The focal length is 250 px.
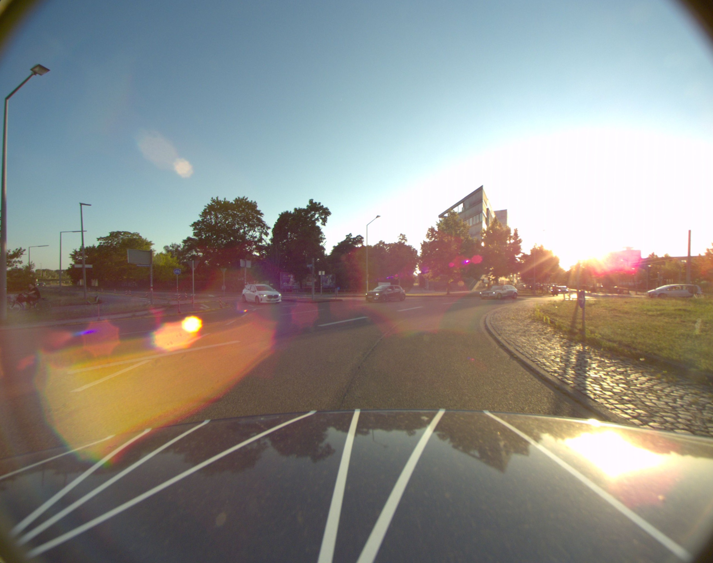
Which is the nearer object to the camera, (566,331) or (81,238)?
(566,331)

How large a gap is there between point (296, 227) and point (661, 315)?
3897 centimetres

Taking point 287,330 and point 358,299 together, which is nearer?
point 287,330

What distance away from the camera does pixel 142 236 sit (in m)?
70.3

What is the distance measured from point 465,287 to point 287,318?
57664 mm

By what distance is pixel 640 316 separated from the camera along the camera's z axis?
9511mm

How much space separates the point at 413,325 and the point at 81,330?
12846 mm

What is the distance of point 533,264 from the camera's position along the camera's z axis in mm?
58891

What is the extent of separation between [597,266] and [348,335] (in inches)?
2791

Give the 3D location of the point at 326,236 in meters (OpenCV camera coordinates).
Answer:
(-7.83, -12.02, 62.21)

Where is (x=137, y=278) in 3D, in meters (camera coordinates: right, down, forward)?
(-48.13, -1.39, 54.64)

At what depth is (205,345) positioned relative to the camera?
23.0ft

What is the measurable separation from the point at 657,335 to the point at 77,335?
17.4 m

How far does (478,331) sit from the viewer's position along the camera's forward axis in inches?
323

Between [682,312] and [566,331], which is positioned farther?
[682,312]

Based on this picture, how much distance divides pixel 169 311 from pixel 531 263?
68.9 m

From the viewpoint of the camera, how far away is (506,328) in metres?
8.61

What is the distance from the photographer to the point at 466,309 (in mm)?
14702

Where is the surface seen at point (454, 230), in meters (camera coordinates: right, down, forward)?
(14.26, -7.94, 36.99)

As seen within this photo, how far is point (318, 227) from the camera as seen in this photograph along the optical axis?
4059 cm

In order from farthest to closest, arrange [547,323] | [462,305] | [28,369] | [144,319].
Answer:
[462,305] → [144,319] → [547,323] → [28,369]

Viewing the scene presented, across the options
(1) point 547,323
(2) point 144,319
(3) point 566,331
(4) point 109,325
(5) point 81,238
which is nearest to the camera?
(3) point 566,331

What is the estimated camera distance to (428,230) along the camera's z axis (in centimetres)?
4189
